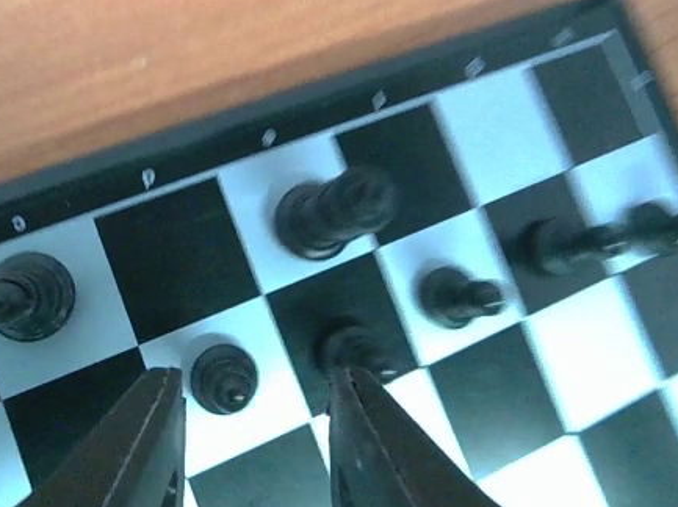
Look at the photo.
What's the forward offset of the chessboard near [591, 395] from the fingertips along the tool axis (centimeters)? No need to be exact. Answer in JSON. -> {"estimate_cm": 5}
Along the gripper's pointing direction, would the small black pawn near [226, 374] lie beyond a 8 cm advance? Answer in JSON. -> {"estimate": false}
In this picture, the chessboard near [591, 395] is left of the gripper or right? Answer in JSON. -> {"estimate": "right"}
